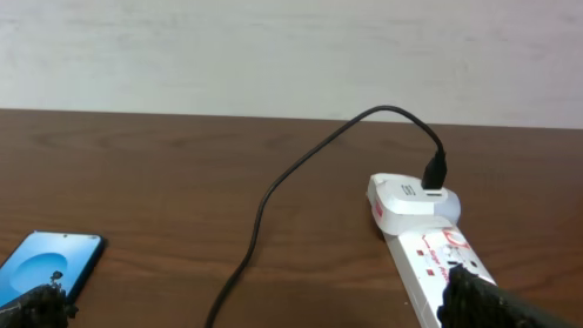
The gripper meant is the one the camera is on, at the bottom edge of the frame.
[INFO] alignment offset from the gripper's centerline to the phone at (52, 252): left: 17 cm, down: 13 cm
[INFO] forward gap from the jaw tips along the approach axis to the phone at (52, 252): 20 cm
